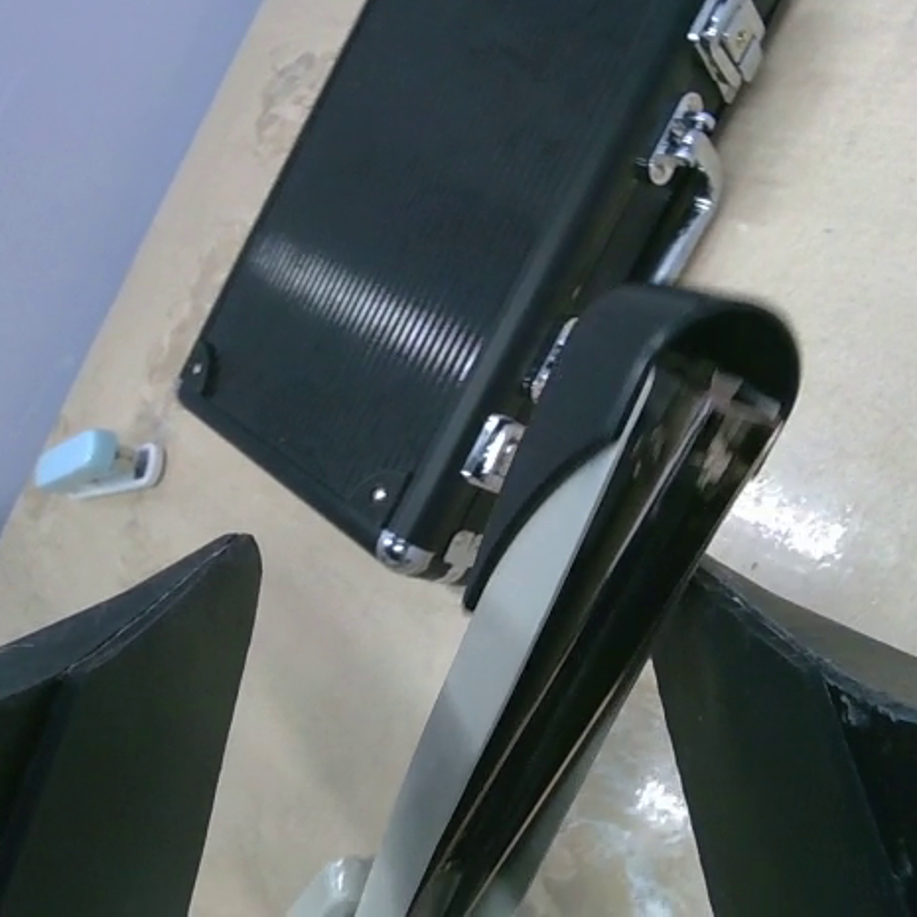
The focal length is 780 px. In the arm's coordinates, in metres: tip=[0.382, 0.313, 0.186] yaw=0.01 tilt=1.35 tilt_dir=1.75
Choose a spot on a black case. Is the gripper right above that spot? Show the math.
Black case: at (464, 192)
Going straight down, the gripper lands at: (731, 659)
Gap right in the image ≈ -0.058 m
Gap up in the image ≈ 0.186 m
Image right, in the arm's axes = (cos(yaw), sin(yaw)) = (cos(0.01), sin(0.01)) = (1.000, 0.010)
Image up, in the arm's axes = (-sin(yaw), cos(yaw)) = (-0.010, 1.000)
Move = gap right * image right + gap up * image up = -0.058 * (1.000, 0.010) + 0.186 * (-0.010, 1.000) = (-0.060, 0.185) m
Goal = tip + move = (0.382, 0.313) + (-0.060, 0.185) = (0.322, 0.498) m
Distance to move = sqrt((-0.060)^2 + 0.185^2) = 0.194 m
Lined up (within 0.02 m)? 0.194 >= 0.02, so no
